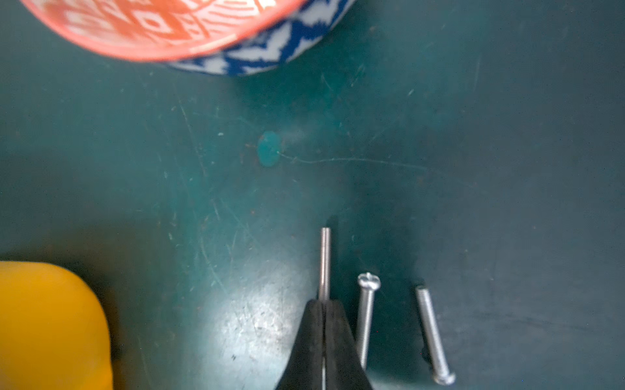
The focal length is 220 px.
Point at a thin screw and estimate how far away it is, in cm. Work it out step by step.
Pixel: (325, 263)
Opposite edges: (323, 301), (326, 227)
Apparent size = sqrt((326 - 323)^2 + (301 - 227)^2) = 74 px
Actual size ≈ 3.0 cm
Depth = focal length * actual size / apparent size = 220 * 3.0 / 74 = 8.9 cm
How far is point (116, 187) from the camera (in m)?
0.12
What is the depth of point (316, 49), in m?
0.10
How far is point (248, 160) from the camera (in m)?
0.10
